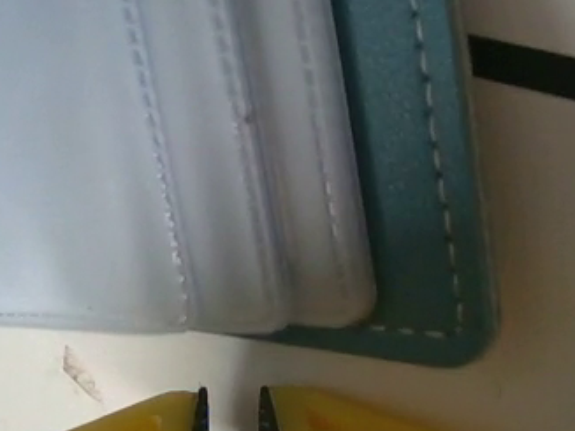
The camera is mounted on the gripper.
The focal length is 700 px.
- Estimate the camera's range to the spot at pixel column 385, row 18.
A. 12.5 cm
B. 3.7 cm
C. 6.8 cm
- C.
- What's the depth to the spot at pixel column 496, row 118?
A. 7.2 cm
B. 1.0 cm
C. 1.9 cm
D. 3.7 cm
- A.
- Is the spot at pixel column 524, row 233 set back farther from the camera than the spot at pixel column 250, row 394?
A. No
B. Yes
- A.
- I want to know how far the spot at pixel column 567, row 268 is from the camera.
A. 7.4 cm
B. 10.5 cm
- A.
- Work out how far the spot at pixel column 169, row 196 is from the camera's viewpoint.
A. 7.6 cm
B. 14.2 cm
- A.
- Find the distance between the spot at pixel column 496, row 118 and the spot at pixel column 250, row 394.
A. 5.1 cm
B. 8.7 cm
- A.
